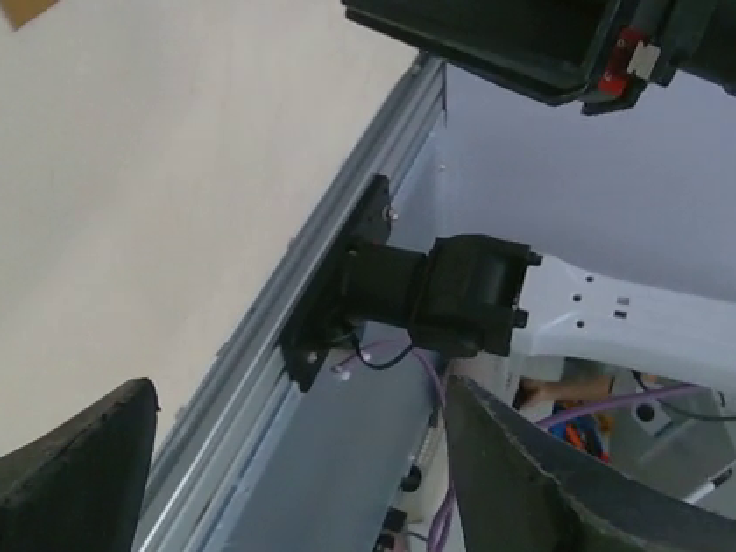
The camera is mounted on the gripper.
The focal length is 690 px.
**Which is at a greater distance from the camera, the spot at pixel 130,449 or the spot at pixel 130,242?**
The spot at pixel 130,242, it's more distant.

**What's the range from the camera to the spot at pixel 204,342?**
Close to 379 millimeters.

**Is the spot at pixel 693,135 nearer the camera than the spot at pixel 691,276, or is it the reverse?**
Closer: the spot at pixel 693,135

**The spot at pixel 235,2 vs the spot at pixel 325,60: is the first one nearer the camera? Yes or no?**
Yes.

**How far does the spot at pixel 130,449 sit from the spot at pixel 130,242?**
Around 191 millimeters, point to point.

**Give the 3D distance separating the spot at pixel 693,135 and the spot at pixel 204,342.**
About 539 millimeters, straight-line.

